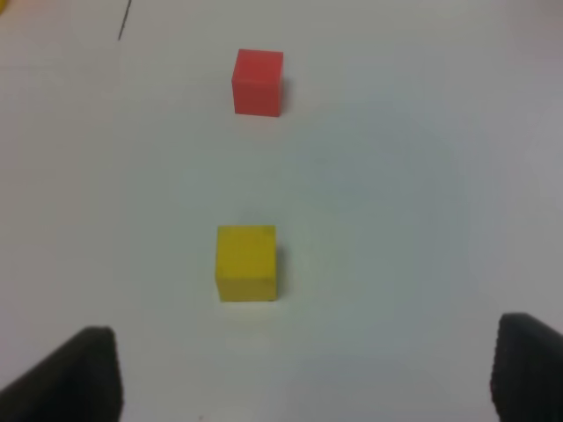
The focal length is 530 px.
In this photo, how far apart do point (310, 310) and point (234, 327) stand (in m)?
0.05

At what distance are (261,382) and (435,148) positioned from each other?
25.2 cm

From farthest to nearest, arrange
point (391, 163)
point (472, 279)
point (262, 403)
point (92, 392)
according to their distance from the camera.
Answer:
point (391, 163)
point (472, 279)
point (262, 403)
point (92, 392)

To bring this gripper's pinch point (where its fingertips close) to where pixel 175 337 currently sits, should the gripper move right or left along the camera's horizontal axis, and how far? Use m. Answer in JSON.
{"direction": "left", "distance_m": 0.075}

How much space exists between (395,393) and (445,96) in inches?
11.33

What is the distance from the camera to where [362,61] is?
0.53 metres

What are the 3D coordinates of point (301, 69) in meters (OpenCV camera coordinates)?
(0.017, -0.139, 0.523)

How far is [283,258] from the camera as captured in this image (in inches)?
15.70

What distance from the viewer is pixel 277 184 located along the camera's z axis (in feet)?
1.44

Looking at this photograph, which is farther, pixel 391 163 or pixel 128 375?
pixel 391 163

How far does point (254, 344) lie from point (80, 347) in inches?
10.40

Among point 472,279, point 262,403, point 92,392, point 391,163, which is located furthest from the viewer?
point 391,163

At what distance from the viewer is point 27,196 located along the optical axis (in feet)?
1.40

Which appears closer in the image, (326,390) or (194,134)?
(326,390)

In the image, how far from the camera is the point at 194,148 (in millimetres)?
460

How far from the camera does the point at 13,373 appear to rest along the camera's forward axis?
0.34 meters

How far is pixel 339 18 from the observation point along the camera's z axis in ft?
1.88

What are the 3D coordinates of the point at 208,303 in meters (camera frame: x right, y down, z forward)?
(-0.053, 0.065, 0.377)

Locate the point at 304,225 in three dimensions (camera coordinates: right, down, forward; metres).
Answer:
(0.017, 0.011, 0.417)

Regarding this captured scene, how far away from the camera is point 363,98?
1.644 ft

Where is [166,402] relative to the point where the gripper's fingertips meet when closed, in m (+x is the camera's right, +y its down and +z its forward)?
(-0.075, 0.089, 0.217)

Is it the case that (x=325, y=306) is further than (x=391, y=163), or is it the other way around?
(x=391, y=163)

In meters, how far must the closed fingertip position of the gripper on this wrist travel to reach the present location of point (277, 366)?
0.24

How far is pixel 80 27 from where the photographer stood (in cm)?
55.1

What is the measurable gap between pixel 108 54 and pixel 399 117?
28.7 centimetres

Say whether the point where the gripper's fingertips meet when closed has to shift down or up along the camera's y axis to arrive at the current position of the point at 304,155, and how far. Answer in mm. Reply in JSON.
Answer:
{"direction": "up", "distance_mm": 79}

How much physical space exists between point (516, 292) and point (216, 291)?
0.21 m
